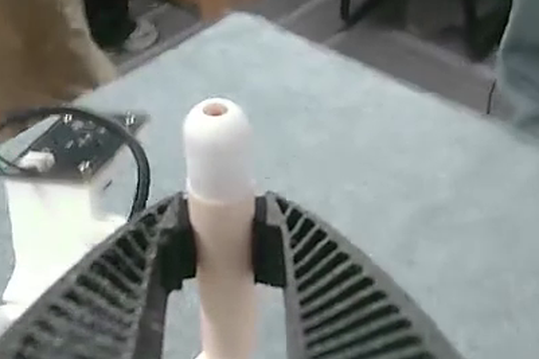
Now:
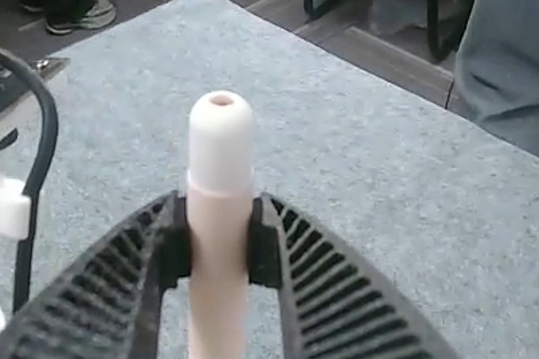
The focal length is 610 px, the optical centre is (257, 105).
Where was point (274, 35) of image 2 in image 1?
[313, 52]
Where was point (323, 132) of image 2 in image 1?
[363, 145]
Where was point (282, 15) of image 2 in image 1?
[320, 23]
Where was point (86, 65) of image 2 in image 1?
[141, 94]
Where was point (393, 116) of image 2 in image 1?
[430, 126]
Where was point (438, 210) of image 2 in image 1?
[477, 215]
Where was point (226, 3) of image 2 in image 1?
[264, 24]
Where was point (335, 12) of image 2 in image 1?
[371, 16]
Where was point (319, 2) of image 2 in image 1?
[355, 7]
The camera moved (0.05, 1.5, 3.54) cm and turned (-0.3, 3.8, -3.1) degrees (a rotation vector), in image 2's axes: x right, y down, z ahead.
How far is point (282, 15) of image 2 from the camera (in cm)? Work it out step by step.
Match in image 1: (320, 23)
Lens distortion: small
Without the rotation = (320, 23) rotated by (0.3, -3.8, 3.1) degrees = (284, 23)
Shift in y = 23 − 15 = 8 px, too small to triangulate
Depth ≈ 175.6 cm
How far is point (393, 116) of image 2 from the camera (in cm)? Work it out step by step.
Match in image 1: (430, 126)
Lens distortion: small
Without the rotation = (430, 126) rotated by (0.3, -3.8, 3.1) degrees = (386, 131)
Shift in y = 131 − 116 = 15 px
Pixels from centre = 131 − 105 = 26 px
Depth = (focal length × move down − pixels from centre × move ahead) ÷ shift = (610 × 1.5 − 26 × 3.54) ÷ 15 = (915 − 92.04) ÷ 15 = 822.96 ÷ 15 = 54.9 cm
